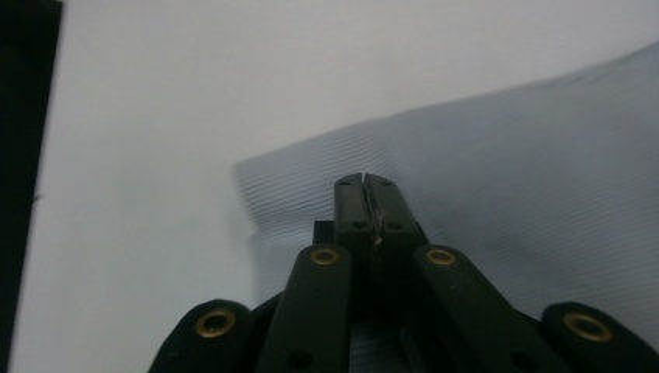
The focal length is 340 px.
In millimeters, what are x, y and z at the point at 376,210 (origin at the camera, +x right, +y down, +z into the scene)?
(13, 7, 90)

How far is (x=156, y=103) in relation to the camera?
157 millimetres

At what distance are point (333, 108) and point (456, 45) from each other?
0.222 feet

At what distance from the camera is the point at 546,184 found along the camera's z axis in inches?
4.55

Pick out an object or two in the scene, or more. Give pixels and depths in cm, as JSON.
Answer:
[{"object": "ribbed cloth", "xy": [504, 179], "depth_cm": 11.9}]

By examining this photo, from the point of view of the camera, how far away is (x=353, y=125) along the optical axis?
0.137 meters

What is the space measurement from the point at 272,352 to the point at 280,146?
0.332 feet

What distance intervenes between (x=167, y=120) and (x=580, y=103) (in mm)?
173

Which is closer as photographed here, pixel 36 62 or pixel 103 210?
pixel 103 210

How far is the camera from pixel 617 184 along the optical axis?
0.363ft

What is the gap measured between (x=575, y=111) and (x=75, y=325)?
20.1 cm

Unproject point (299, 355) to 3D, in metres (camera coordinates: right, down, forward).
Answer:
(-0.004, 0.025, 0.051)

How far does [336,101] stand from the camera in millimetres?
150

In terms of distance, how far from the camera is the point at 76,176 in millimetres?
143

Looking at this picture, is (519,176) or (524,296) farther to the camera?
(519,176)

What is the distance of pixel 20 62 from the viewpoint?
0.173 metres

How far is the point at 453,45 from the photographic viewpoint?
16.0cm

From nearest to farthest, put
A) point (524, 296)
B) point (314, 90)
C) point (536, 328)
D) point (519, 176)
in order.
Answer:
point (536, 328), point (524, 296), point (519, 176), point (314, 90)
